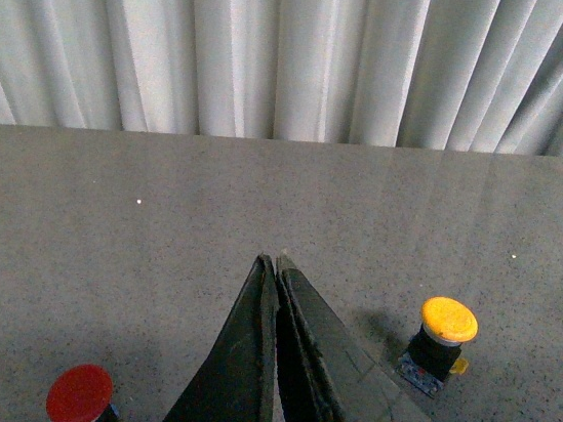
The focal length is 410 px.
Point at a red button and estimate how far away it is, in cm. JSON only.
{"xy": [79, 393], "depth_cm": 23.1}
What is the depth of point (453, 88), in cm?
61.5
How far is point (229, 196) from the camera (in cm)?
55.5
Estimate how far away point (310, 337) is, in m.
0.071
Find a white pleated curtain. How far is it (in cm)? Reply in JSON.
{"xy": [235, 33], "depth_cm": 60.4}
